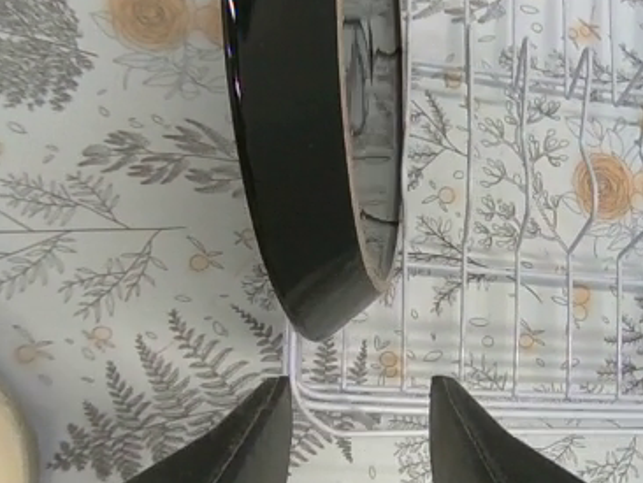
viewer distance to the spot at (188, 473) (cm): 9.1
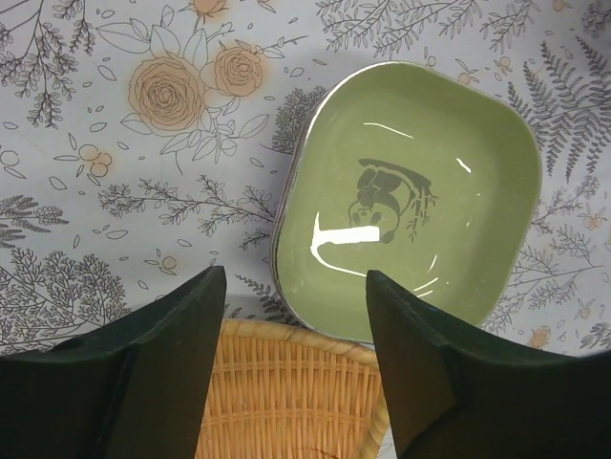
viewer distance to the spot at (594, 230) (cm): 29.5
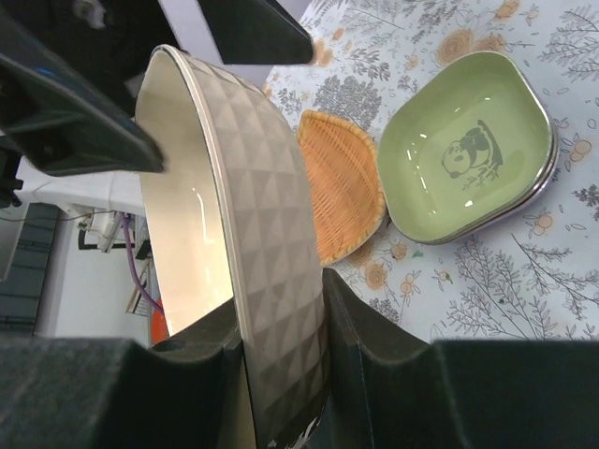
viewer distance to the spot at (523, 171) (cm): 27.8
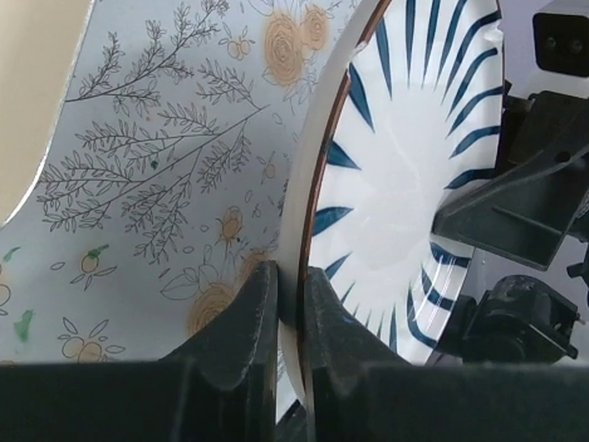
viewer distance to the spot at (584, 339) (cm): 43.1
